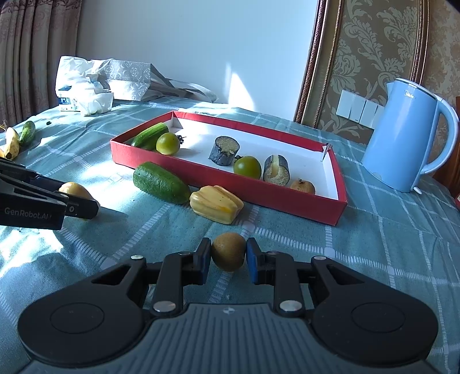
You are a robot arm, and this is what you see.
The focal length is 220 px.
### Would a camera move just long enough to touch the small brown round fruit @ x=229, y=246 be too short to touch the blue kettle?
[A] yes
[B] no
A

### With pixel x growing to the right, is the x of the small brown round fruit @ x=229, y=246 minus the x of the blue kettle positive or negative?
[A] negative
[B] positive
A

### If the arm drove the camera straight at either of the small brown round fruit @ x=229, y=246 or the blue kettle at the same speed, which would leave more time to stop before impact?
[A] the small brown round fruit
[B] the blue kettle
B

### If the photo were rotated 180 degrees, which side of the blue kettle would the small brown round fruit @ x=229, y=246 be on, right or left?
[A] left
[B] right
B

